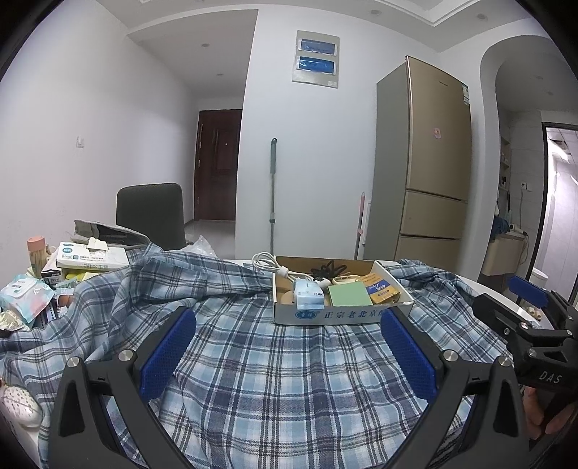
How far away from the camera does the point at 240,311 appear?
343 mm

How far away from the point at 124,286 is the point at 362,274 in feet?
1.580

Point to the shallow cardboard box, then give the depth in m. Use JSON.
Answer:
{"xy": [340, 313], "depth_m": 0.321}

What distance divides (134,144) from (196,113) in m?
2.124

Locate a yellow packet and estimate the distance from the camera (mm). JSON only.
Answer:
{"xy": [379, 289], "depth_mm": 395}

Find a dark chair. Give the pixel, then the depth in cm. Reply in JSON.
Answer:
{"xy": [150, 213], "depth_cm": 90.3}

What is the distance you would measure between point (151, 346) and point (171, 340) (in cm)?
1.2

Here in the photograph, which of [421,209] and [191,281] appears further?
[421,209]

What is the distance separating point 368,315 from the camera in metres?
0.328

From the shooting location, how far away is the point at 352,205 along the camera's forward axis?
1532mm

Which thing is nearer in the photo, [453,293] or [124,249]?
[453,293]

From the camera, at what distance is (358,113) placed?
1331 millimetres

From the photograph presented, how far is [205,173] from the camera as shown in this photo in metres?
3.810

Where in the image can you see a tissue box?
(92,255)

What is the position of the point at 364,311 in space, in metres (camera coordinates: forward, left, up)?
(0.323, -0.119, -0.106)

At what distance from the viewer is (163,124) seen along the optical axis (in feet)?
7.577

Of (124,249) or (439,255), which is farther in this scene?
(439,255)

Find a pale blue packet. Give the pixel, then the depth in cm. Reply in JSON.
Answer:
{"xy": [307, 295], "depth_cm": 31.7}

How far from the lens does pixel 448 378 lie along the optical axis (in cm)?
4.9

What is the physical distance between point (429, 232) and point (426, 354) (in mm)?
1288

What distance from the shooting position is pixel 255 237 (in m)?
1.555

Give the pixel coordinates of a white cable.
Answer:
[269,265]

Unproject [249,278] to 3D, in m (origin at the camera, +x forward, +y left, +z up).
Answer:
(0.424, 0.075, -0.068)
